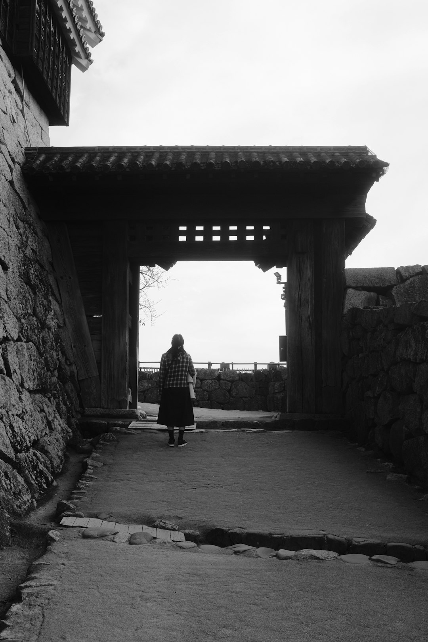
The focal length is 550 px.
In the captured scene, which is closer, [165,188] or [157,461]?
[157,461]

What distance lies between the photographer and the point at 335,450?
805cm

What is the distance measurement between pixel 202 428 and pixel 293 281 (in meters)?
3.06

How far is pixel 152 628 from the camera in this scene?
125 inches

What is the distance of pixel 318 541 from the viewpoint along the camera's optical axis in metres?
4.72

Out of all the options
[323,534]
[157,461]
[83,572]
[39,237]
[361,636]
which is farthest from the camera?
[39,237]

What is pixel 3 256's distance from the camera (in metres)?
7.88

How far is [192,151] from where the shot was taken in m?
10.6

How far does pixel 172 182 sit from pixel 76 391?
13.3 ft

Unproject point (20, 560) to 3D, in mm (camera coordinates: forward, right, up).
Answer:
(4492, -1583, -1959)

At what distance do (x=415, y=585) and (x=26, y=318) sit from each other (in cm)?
637

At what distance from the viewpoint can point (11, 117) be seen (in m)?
9.30

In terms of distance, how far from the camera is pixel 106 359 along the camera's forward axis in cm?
984

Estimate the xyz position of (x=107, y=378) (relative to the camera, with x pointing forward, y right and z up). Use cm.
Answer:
(980, -190, -103)

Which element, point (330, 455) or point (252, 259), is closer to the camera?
point (330, 455)

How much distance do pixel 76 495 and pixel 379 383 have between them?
14.3ft

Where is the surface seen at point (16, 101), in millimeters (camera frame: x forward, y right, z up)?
(9547, -3440, 3812)

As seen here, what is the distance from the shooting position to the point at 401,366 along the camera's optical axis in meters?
7.07

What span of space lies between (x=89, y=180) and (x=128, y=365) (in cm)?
333

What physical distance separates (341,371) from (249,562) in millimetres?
5711

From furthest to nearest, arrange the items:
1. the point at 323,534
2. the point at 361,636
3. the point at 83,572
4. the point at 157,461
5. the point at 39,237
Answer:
the point at 39,237
the point at 157,461
the point at 323,534
the point at 83,572
the point at 361,636

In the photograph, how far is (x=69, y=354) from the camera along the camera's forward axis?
9.69 metres

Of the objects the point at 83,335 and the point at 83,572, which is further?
the point at 83,335
